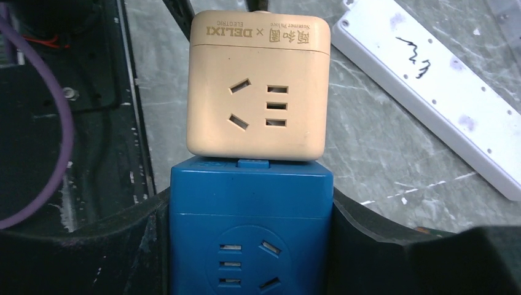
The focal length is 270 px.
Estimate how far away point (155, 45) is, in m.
0.269
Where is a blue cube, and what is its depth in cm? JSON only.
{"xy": [252, 205], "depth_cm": 9.3}
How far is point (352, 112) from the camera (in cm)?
30.2
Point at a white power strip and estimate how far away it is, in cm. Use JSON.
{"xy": [378, 35], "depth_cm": 28.7}
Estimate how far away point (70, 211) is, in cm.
22.7
